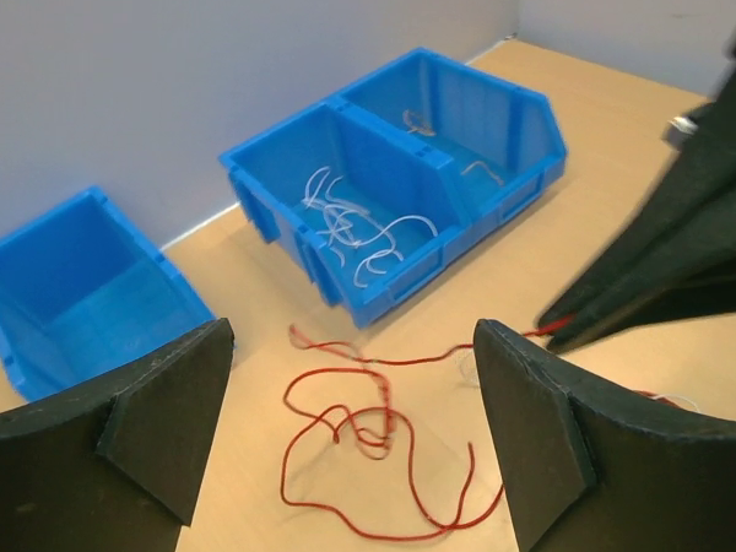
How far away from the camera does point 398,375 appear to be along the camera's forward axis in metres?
0.443

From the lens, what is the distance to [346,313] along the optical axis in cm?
49.8

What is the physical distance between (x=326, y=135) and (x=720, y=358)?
46.1 cm

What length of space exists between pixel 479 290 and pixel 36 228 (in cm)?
46.0

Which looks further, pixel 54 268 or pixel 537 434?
pixel 54 268

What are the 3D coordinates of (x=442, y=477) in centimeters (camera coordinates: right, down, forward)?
(5.9, 16.1, 38.1)

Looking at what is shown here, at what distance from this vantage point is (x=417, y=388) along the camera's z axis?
17.05 inches

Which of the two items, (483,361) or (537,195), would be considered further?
(537,195)

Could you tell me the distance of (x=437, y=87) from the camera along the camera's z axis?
61.8cm

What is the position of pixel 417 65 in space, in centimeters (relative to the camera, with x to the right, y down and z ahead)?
(6.4, -27.0, 61.3)

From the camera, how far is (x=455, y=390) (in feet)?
1.397

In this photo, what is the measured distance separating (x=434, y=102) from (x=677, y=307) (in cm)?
54.5

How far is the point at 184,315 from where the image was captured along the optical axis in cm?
52.4

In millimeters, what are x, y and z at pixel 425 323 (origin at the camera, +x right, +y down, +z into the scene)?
(57, 47, 475)

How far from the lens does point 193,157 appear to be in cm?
58.0

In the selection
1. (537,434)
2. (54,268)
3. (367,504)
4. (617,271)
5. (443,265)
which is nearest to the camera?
(537,434)

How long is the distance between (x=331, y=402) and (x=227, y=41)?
0.408 meters

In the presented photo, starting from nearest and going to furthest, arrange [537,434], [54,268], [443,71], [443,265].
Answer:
[537,434], [443,265], [54,268], [443,71]

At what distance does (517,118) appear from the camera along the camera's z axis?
0.538 metres

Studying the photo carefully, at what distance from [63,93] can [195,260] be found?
21.9cm

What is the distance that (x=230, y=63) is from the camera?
1.796ft

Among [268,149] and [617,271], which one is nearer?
[617,271]

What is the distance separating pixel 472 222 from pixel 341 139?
0.203 m
